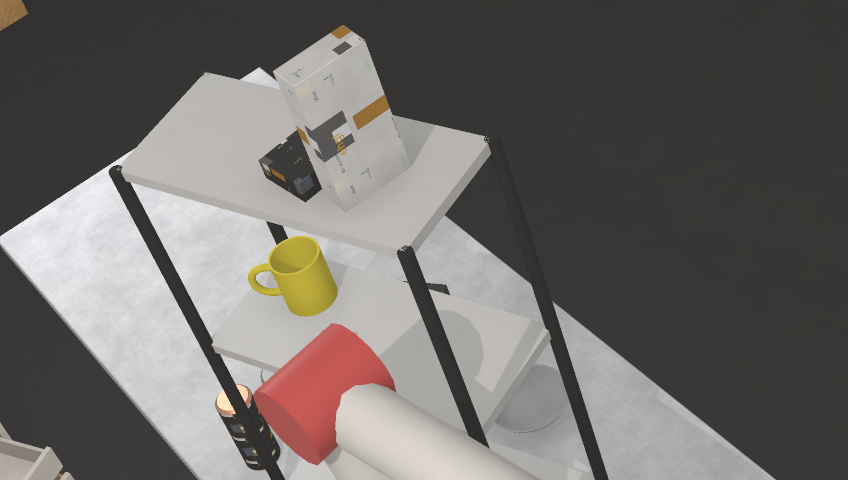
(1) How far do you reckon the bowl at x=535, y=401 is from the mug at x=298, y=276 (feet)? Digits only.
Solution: 1.5
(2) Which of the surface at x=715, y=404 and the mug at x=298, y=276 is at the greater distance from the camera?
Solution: surface at x=715, y=404
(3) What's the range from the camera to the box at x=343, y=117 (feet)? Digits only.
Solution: 6.0
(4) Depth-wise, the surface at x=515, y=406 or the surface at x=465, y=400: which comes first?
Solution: surface at x=465, y=400
